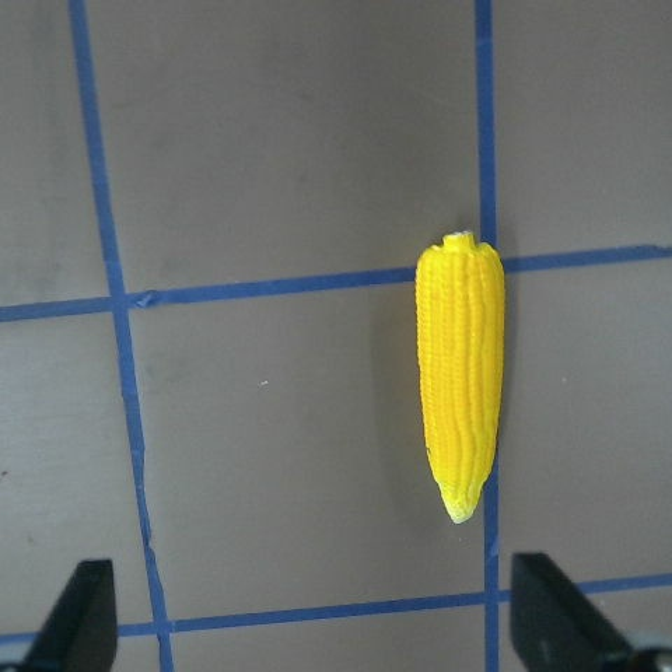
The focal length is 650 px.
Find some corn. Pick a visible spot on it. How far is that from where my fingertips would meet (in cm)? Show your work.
Where the fingertips would meet: at (308, 572), depth ≈ 16.0 cm
Corn: at (458, 272), depth ≈ 37.0 cm
Ahead = object depth - fingertip depth = 37.0 - 16.0 = 21.0 cm
Right of the fingertips ≈ 10.1 cm
Down from the fingertips ≈ -9.5 cm
Total distance = √(ahead² + right² + down²) = √(21.0² + 10.1² + (-9.5)²) = 25.2 cm
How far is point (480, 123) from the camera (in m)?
0.393
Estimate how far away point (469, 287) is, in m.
0.370
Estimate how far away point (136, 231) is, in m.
0.406
